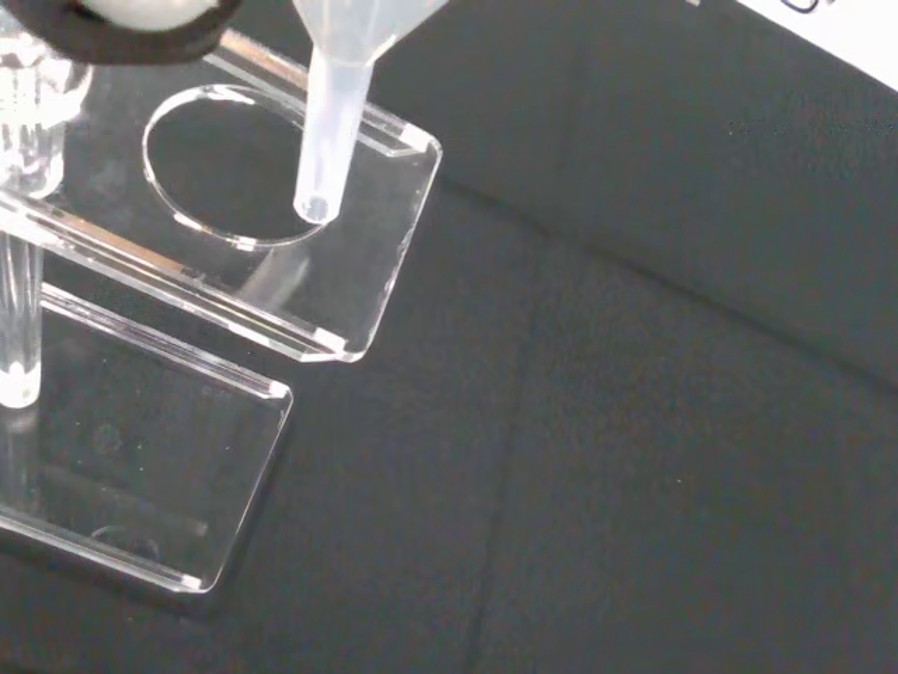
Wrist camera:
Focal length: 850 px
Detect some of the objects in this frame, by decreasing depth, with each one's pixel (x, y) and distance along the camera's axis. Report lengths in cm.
- clear acrylic rack: [135, 450], 35.1 cm
- clear glass tube: [35, 80], 19.2 cm

